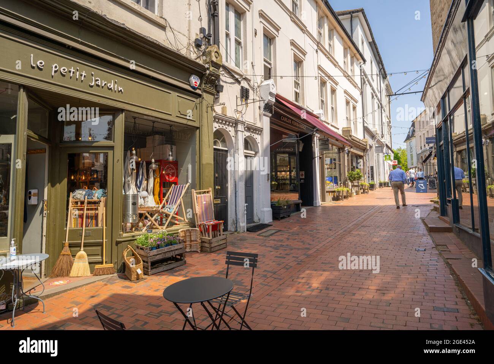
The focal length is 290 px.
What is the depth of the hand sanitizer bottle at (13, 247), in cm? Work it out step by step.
Endpoints: (13, 238), (13, 259)
True size ≈ 27.9 cm
Size in the image = 259 - 238 = 21 px
Distance from the camera = focal length * true size / size in the image = 290 * 27.9 / 21 = 385.3 cm
